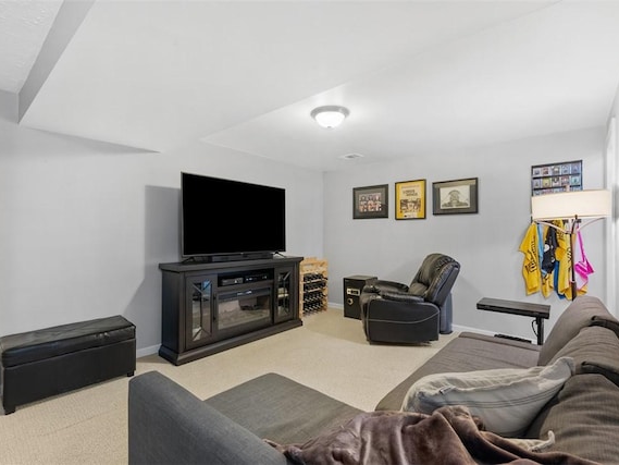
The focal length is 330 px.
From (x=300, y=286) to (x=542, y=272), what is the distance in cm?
287

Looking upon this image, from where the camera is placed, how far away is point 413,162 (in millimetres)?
4688

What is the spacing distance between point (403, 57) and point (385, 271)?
12.1ft

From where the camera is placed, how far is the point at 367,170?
17.1 feet

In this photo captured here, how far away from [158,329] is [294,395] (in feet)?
7.85

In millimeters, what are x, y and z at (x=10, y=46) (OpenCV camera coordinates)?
(-1818, -1130, 1936)

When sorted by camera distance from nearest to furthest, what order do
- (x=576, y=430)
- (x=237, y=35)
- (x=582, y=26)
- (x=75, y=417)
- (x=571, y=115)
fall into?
(x=576, y=430) → (x=237, y=35) → (x=582, y=26) → (x=75, y=417) → (x=571, y=115)

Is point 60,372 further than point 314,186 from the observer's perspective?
No

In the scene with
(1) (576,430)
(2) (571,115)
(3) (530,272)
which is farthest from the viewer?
(3) (530,272)

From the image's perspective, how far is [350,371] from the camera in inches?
116

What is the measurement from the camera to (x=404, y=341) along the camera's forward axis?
3566 millimetres

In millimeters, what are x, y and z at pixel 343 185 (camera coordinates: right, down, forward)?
(565, -788, 5512)

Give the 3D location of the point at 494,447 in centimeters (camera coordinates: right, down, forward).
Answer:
(40, 46, 71)

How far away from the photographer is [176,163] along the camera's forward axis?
11.9 feet

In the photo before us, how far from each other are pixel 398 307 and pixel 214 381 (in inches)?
78.3

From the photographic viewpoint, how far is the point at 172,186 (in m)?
3.57

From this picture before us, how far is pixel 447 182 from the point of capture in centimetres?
436

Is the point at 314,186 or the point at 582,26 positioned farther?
the point at 314,186

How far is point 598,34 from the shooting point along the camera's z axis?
1.86 metres

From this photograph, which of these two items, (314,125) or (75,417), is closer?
(75,417)

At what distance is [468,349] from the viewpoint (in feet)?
7.21

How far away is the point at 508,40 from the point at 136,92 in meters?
2.26

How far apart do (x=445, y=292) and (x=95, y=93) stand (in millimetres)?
3616
